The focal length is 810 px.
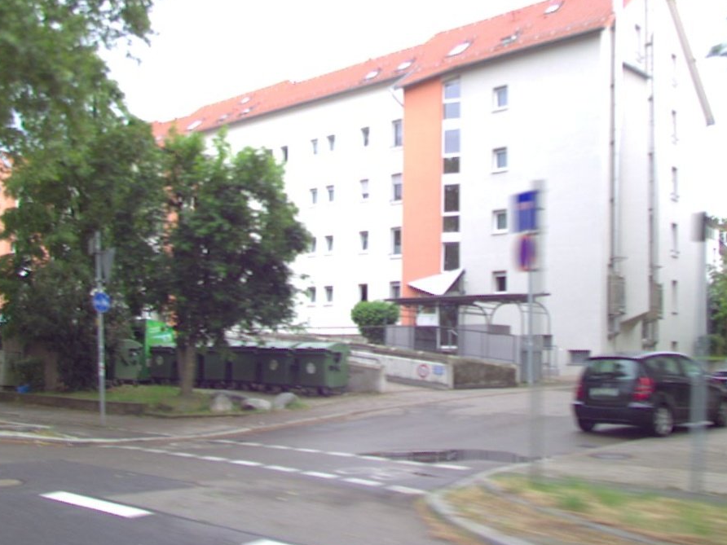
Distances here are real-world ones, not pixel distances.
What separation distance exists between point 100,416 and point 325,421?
4751 millimetres

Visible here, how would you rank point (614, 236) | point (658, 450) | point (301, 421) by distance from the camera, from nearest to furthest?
point (658, 450), point (301, 421), point (614, 236)

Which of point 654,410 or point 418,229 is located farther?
point 418,229

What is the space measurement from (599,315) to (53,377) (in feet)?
67.6

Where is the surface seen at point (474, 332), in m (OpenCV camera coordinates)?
(4.04, 2.14, 29.56)

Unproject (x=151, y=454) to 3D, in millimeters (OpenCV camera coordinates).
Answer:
(-3198, 2656, 12058)

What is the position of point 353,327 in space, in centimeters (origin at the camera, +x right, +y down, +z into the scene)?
(-52, 281, 4230)

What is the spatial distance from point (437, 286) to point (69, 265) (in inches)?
705

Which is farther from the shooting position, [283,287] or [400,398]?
[400,398]

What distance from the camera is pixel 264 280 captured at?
1987cm

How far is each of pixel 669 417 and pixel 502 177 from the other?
21992 mm

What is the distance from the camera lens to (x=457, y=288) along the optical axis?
120ft

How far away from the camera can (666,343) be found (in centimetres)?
3756

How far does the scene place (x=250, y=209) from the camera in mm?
18827

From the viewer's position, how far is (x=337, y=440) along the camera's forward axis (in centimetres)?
1492

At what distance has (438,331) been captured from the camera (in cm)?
3291

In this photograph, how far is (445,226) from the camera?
40.6m

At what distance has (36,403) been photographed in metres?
22.0

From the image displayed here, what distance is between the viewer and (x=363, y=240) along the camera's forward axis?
141ft

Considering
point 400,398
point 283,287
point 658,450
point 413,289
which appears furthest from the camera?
point 413,289

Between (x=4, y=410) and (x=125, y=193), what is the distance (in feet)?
24.7

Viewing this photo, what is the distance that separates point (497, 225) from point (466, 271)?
94.8 inches

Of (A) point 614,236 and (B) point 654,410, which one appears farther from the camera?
(A) point 614,236
